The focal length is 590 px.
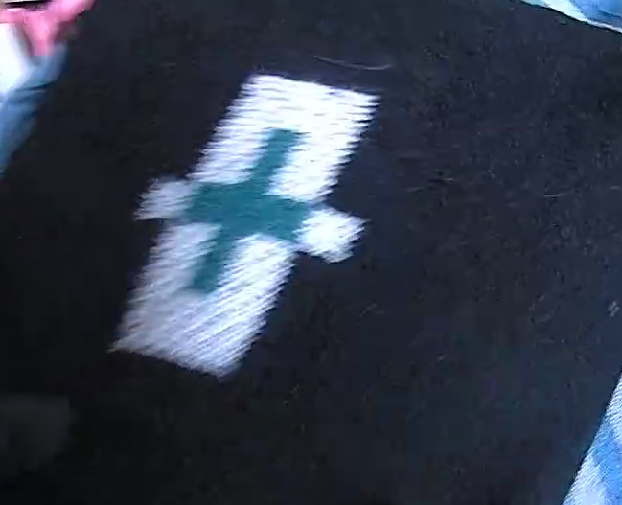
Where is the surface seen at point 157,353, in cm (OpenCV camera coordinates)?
(-3.3, 2.1, 12.1)

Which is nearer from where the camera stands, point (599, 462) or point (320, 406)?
point (320, 406)

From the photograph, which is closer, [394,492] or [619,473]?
[394,492]

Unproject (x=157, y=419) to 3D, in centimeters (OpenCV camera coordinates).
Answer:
(-3.2, 3.5, 11.8)

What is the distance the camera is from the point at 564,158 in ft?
0.449

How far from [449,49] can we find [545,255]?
0.191ft

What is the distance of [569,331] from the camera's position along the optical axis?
126mm

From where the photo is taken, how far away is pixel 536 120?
141mm

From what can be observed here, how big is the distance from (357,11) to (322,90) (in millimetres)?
29

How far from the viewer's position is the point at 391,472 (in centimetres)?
11.6

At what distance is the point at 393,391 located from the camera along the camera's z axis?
4.73 inches

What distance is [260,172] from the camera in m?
0.134

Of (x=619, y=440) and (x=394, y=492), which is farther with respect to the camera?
(x=619, y=440)

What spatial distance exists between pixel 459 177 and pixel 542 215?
0.022 meters

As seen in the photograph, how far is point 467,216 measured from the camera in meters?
0.133

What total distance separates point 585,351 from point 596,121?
60 millimetres

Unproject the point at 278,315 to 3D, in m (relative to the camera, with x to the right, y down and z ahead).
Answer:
(-0.007, 0.013, 0.124)

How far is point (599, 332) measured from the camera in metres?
0.128

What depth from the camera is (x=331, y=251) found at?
129 millimetres

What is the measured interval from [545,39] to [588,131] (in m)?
0.030

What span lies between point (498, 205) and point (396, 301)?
3.5cm
